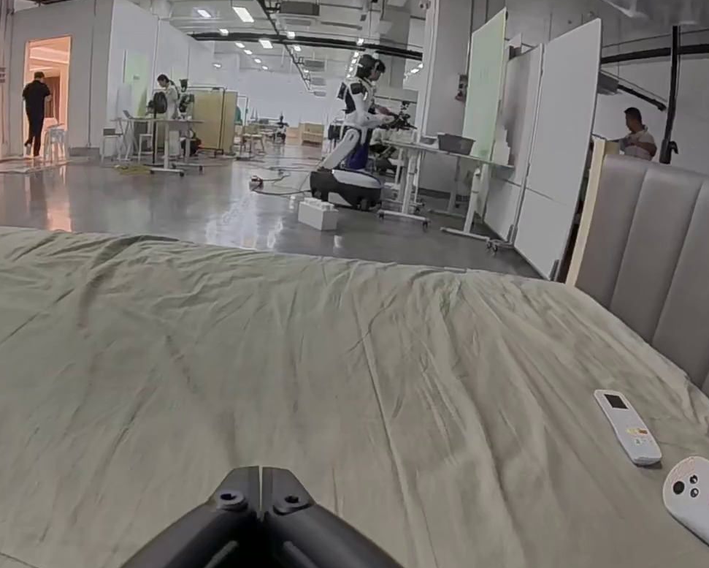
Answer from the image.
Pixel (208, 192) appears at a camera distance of 412.2 cm.
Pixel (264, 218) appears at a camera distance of 336.2 cm.
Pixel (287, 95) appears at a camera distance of 648.3 cm.
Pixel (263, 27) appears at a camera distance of 646.1 cm.
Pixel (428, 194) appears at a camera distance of 548.5 cm.
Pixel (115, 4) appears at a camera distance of 503.9 cm.
